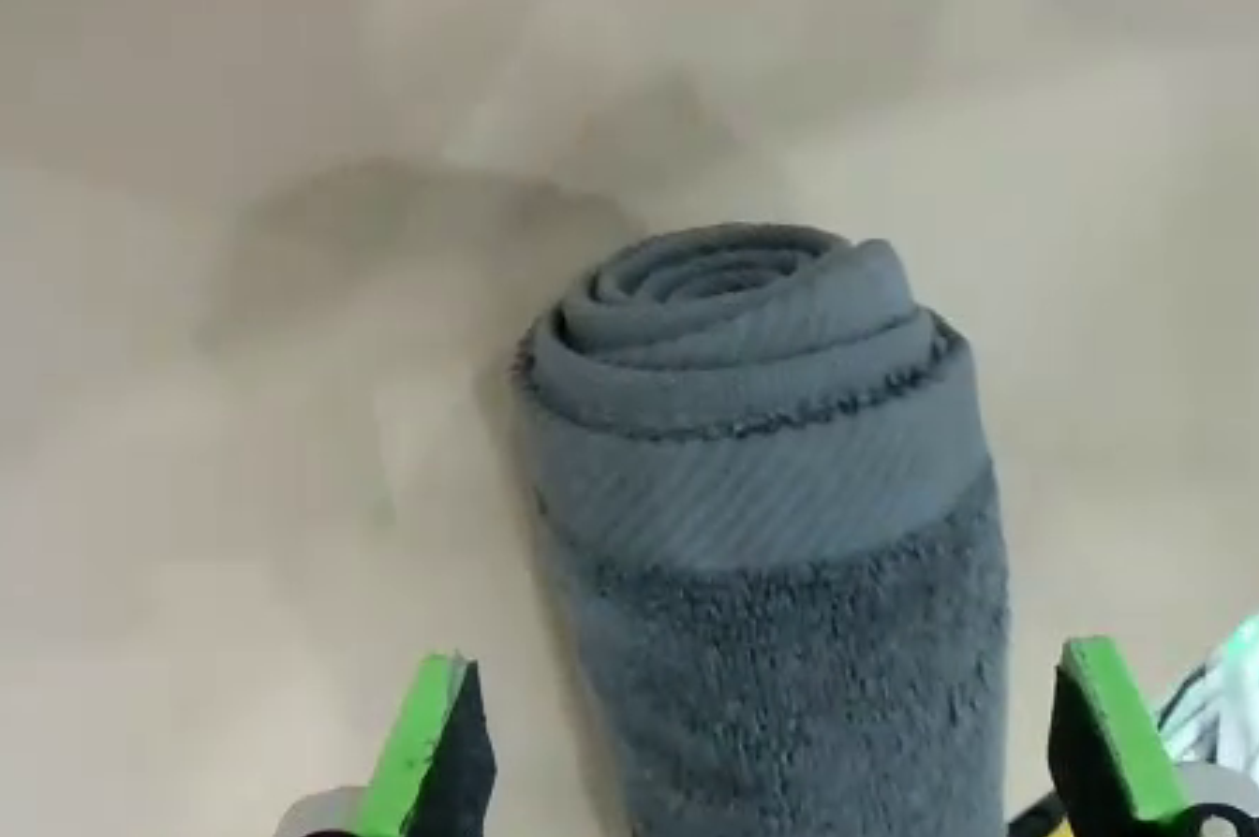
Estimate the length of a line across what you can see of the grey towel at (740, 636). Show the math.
Actual size ≈ 7.3 cm
Edge pixels: (583, 665), (1003, 589)
Size in pixels = √((1003 − 583)² + (665 − 589)²) = 427 px
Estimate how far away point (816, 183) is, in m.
0.218
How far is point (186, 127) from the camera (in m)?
0.151
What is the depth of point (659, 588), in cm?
14.8
